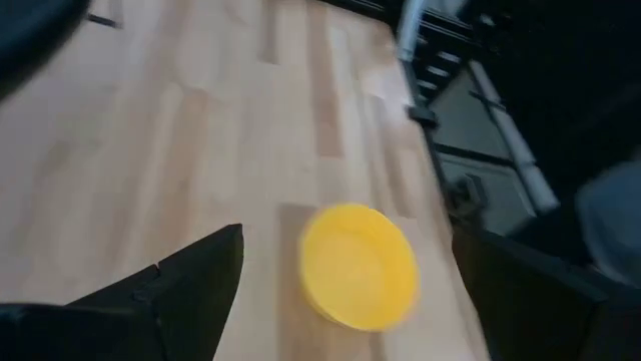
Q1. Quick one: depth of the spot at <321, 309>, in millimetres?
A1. roughly 283 mm

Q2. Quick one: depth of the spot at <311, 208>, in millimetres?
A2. roughly 368 mm

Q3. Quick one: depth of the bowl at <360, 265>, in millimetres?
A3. roughly 340 mm

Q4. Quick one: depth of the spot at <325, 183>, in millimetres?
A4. roughly 393 mm

